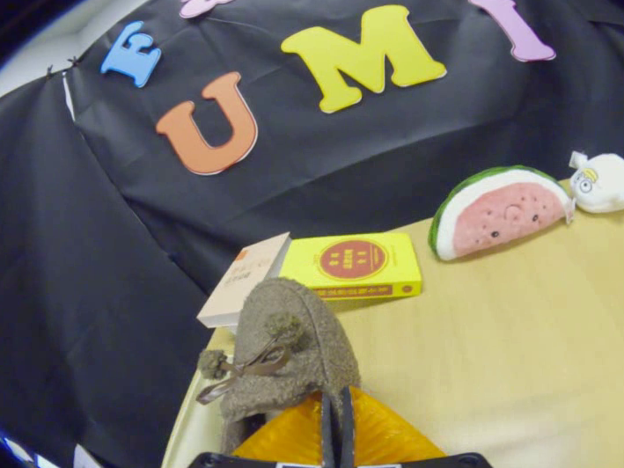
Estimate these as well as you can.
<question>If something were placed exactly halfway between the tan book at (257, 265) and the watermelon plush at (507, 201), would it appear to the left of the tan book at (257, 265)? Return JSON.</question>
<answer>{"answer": "no"}</answer>
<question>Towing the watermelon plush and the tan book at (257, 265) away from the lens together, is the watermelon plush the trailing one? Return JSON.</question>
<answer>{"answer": "yes"}</answer>
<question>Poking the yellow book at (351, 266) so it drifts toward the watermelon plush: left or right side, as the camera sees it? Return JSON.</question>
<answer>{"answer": "left"}</answer>
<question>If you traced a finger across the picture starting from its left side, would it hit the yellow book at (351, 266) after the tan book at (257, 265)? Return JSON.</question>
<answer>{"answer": "yes"}</answer>
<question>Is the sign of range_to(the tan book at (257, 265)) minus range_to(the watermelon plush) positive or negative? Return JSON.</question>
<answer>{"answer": "positive"}</answer>
